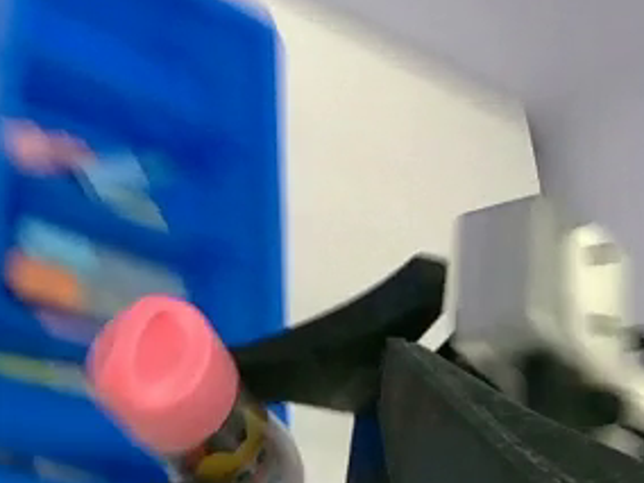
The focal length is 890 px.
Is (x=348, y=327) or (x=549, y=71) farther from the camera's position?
(x=549, y=71)

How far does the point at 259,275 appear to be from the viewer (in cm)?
56.9

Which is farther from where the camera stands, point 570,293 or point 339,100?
point 339,100

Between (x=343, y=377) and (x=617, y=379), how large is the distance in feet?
0.35

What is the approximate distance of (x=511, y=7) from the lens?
2.652 ft

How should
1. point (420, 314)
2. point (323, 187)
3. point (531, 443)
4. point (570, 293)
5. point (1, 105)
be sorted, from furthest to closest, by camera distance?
point (323, 187) → point (1, 105) → point (420, 314) → point (570, 293) → point (531, 443)

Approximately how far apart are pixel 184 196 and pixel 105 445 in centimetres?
19.3

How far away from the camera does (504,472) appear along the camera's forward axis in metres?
0.10

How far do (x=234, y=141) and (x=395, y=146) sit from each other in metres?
0.25

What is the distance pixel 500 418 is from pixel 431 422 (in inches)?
0.57

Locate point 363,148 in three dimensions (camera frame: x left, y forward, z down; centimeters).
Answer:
(-3.5, 80.9, -8.2)

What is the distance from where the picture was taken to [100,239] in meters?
0.54

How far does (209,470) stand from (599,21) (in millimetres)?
652

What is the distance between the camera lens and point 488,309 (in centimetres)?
23.1

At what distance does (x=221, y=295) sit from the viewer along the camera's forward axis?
59.2 cm

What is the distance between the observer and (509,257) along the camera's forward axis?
0.23 meters

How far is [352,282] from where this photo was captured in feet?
2.40

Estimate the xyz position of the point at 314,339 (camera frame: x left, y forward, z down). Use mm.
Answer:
(4, 323, 35)

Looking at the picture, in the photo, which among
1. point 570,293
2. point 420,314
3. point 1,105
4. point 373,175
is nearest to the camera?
point 570,293

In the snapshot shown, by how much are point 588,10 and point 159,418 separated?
65.5 centimetres

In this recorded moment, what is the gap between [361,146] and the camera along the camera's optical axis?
810 millimetres

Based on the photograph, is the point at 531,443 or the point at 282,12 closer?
the point at 531,443

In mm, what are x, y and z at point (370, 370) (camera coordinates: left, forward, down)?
(-16, 323, 46)
